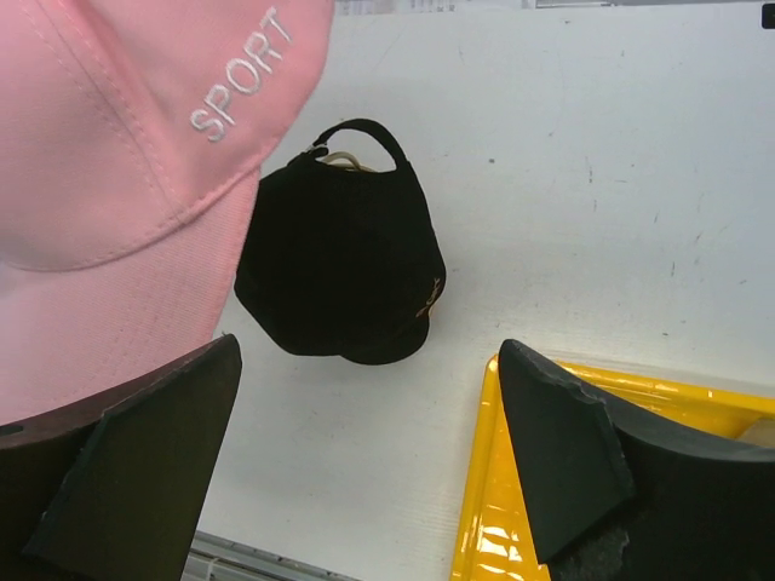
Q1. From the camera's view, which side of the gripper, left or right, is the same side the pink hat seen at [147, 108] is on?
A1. Left.

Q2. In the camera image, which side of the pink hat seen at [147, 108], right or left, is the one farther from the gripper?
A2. Left.

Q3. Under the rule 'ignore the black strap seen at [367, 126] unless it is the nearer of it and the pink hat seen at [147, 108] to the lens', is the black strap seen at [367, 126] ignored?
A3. Yes.

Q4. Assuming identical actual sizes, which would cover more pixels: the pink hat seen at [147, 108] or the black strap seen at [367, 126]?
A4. The pink hat.

